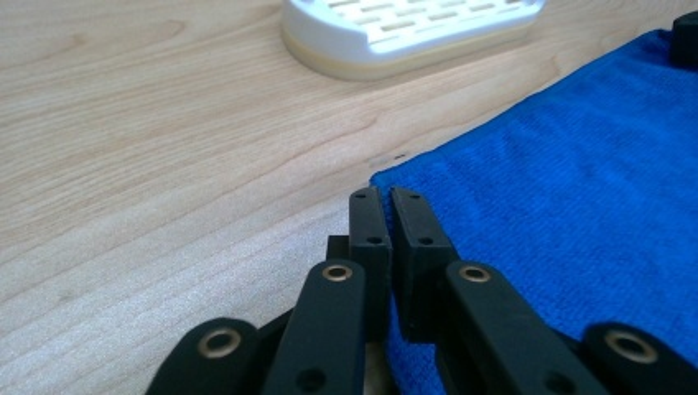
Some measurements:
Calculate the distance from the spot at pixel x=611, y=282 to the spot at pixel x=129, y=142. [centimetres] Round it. about 18 cm
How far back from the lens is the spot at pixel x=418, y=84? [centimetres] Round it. about 18 cm
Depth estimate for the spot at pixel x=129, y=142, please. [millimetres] about 128 mm
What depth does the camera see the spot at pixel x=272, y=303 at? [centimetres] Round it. about 11 cm
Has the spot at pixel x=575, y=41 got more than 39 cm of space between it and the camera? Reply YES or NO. NO
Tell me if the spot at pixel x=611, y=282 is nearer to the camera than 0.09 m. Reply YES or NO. NO
